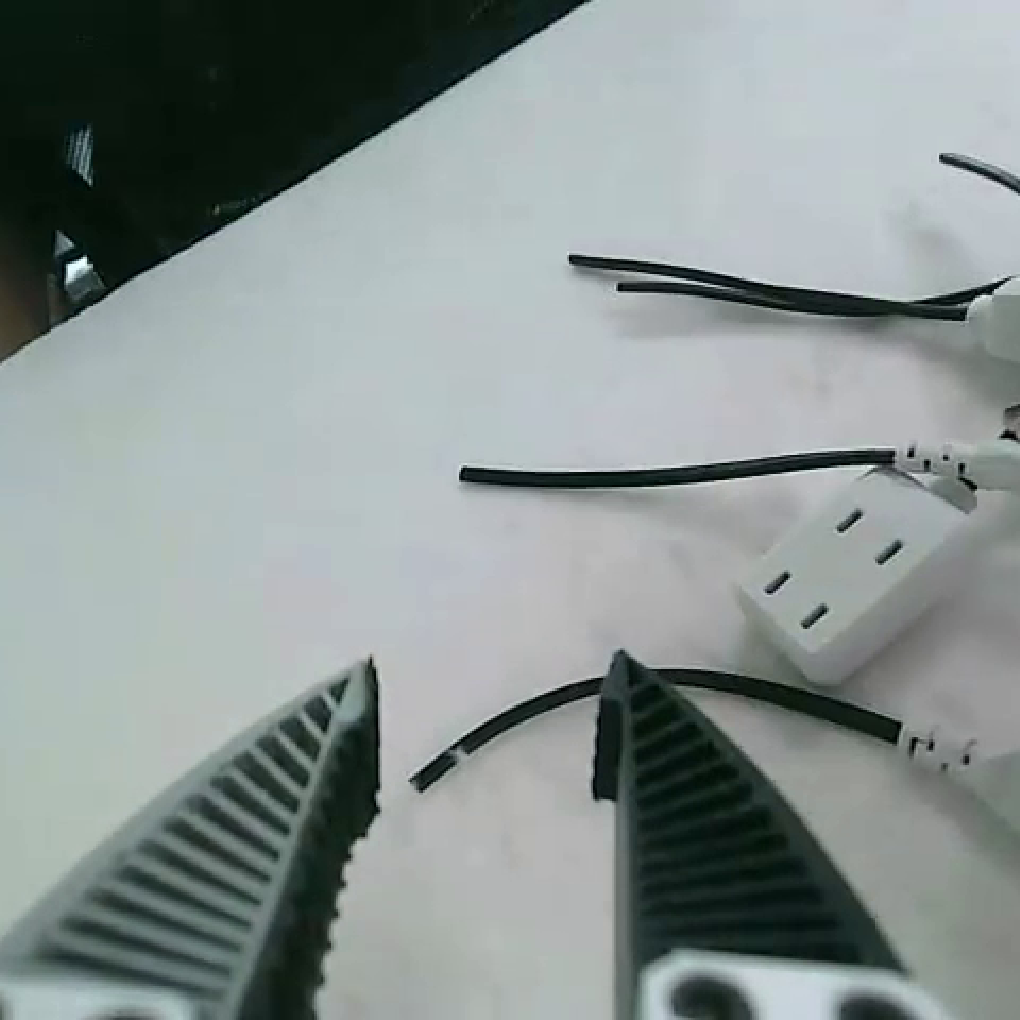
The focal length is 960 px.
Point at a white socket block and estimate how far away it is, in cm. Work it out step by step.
Location: (885, 551)
Opposite edges: (775, 643), (942, 498)
Size in pixels = sqrt((942 - 775)**2 + (643 - 498)**2) = 221 px
True size ~ 4.8 cm
Depth = focal length * true size / size in pixels = 960 * 4.8 / 221 = 20.9 cm
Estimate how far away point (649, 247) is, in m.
0.324
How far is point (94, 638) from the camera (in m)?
0.333
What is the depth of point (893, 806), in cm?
20.4
